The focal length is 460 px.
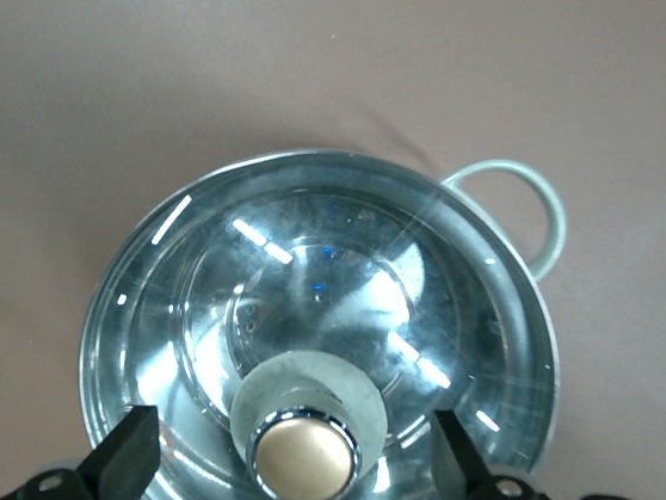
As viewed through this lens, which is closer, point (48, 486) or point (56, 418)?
point (48, 486)

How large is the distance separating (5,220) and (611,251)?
0.471m

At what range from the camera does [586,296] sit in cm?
36.1

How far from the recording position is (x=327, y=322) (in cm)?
34.2

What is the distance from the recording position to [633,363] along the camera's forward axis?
0.368 meters

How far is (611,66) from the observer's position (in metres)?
0.336

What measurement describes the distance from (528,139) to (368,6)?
151 mm

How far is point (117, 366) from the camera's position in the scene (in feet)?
0.792

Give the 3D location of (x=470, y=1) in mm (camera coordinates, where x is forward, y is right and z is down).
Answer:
(331, 98, -176)

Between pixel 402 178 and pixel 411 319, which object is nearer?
pixel 402 178

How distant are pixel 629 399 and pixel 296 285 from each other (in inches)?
11.22

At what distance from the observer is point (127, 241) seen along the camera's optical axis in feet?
0.720

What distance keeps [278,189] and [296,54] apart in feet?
0.519

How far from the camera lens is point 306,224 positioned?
321 mm

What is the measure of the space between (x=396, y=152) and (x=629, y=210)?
0.597ft

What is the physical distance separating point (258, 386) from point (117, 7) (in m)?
0.298

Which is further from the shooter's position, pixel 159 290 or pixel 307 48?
pixel 307 48

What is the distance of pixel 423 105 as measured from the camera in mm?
341

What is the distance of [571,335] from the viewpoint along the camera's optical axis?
365mm

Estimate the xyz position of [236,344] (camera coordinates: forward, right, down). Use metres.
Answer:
(0.329, -0.069, 0.068)

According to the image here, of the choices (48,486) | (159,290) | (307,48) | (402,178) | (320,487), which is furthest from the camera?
(307,48)

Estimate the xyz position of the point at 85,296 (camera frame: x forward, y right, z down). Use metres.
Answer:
(0.364, -0.198, 0.037)

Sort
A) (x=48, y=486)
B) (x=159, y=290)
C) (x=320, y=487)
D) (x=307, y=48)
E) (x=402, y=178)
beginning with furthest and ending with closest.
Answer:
(x=307, y=48) > (x=159, y=290) > (x=402, y=178) > (x=320, y=487) > (x=48, y=486)
